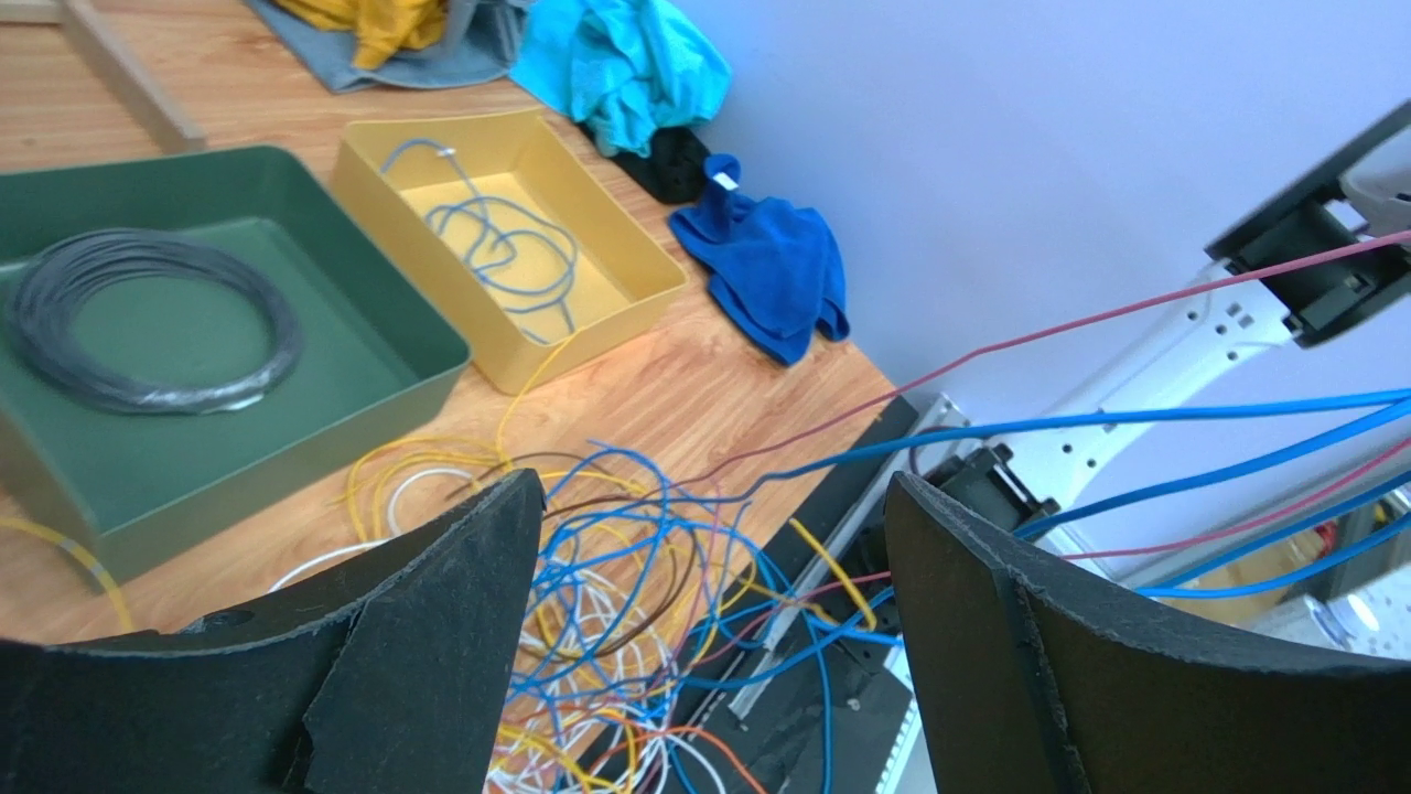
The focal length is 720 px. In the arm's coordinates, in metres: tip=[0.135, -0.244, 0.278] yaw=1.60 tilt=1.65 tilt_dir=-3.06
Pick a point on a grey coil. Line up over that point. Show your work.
Grey coil: pixel (95, 260)
Spot straight below the gripper: below the image
Offset right in the image ≈ -0.235 m
Offset up in the image ≈ 0.222 m
Image right, in the arm's axes = (cos(yaw), sin(yaw)) = (cos(1.60), sin(1.60)) = (-0.029, 1.000)
Image up, in the arm's axes = (-sin(yaw), cos(yaw)) = (-1.000, -0.029)
Move = offset right × image right + offset up × image up = -0.235 × (-0.029, 1.000) + 0.222 × (-1.000, -0.029) = (-0.215, -0.241) m
Target = tip + move = (0.135, -0.244) + (-0.215, -0.241) = (-0.080, -0.485) m
Distance to move = √((-0.215)² + (-0.241)²) = 0.323 m
Lined up before the move (within 0.02 m)? 0.323 ≥ 0.02, so no
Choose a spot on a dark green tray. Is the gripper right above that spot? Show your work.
Dark green tray: pixel (139, 483)
Spot straight below the gripper: below the image
Offset right in the image ≈ -0.159 m
Offset up in the image ≈ 0.114 m
Image right, in the arm's axes = (cos(yaw), sin(yaw)) = (cos(1.60), sin(1.60)) = (-0.029, 1.000)
Image up, in the arm's axes = (-sin(yaw), cos(yaw)) = (-1.000, -0.029)
Move = offset right × image right + offset up × image up = -0.159 × (-0.029, 1.000) + 0.114 × (-1.000, -0.029) = (-0.109, -0.162) m
Target = tip + move = (0.135, -0.244) + (-0.109, -0.162) = (0.026, -0.406) m
Distance to move = √((-0.109)² + (-0.162)²) = 0.195 m
Lined up (within 0.02 m)? 0.195 ≥ 0.02, so no
